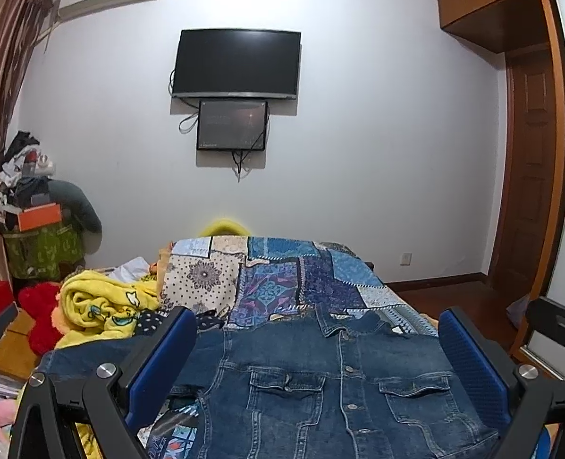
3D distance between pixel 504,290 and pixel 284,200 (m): 1.9
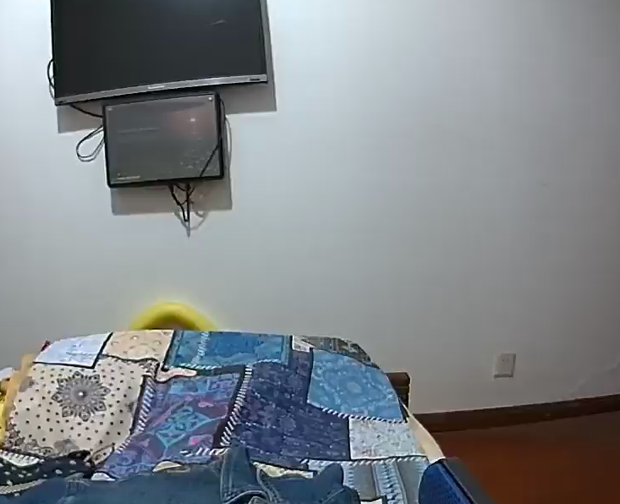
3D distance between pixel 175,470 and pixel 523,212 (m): 1.6
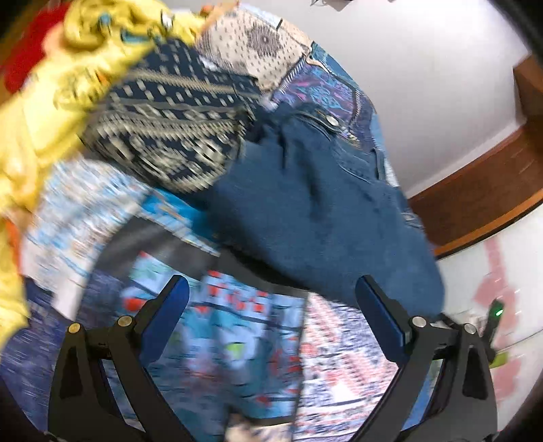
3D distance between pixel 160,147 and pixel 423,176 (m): 2.4
